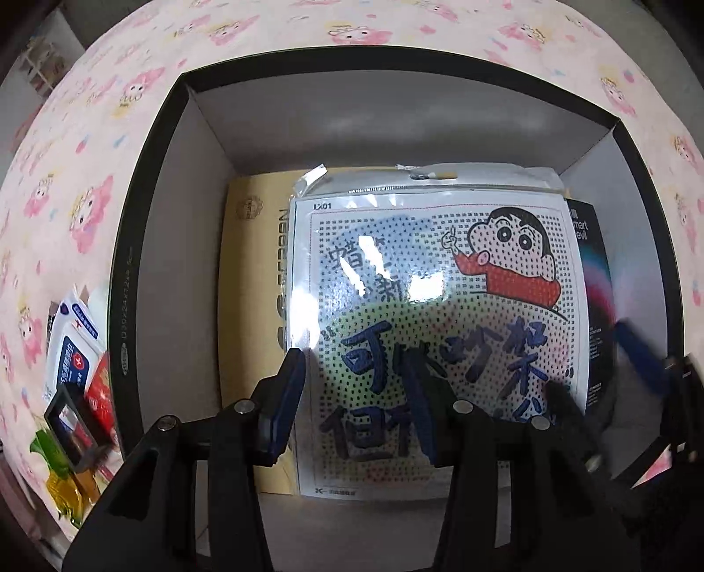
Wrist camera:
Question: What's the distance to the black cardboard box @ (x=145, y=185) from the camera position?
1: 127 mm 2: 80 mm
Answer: 2

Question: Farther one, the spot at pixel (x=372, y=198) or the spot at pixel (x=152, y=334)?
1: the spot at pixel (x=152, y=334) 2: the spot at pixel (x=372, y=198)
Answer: 2

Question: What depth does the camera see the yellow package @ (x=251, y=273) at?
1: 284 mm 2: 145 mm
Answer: 2

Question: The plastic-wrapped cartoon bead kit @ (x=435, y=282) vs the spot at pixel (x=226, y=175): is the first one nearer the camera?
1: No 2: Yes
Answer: 2

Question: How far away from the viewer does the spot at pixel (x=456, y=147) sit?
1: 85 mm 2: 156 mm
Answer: 2

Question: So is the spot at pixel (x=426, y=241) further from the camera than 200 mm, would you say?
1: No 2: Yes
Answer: 1

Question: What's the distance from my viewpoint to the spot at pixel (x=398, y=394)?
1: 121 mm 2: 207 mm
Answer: 1

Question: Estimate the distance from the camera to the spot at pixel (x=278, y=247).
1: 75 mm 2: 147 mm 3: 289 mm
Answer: 2

